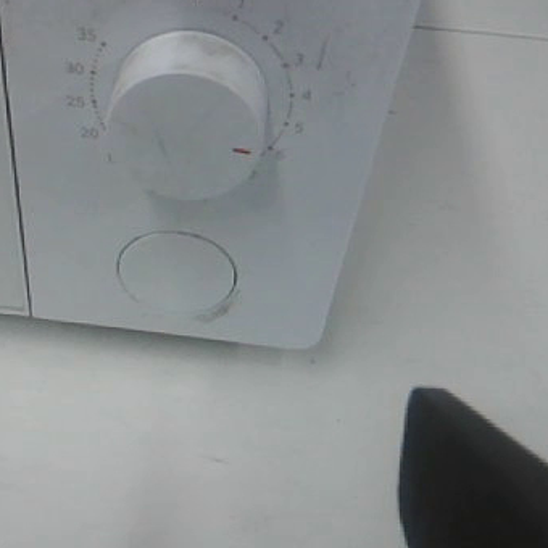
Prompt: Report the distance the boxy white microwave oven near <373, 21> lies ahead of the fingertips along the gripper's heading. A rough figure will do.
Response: It's 3 in.

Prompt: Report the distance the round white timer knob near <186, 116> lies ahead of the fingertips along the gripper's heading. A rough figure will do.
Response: It's 3 in.

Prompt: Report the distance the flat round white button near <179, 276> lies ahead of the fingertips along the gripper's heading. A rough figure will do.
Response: It's 5 in.

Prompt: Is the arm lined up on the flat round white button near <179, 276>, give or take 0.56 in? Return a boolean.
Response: False

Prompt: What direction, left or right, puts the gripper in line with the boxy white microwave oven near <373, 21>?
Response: I'd say right.

